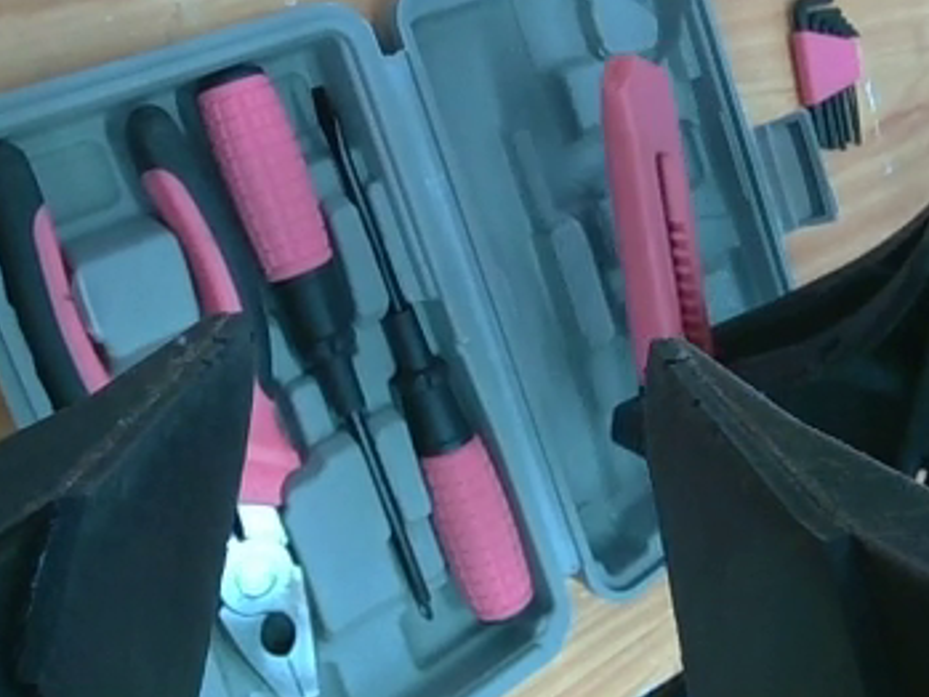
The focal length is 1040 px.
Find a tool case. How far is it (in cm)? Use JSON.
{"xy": [472, 110], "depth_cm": 32.5}
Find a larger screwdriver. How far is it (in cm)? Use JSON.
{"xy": [254, 142], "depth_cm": 26.6}
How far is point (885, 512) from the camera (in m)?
0.084
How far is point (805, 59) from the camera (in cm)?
40.8
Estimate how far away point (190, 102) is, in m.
0.268
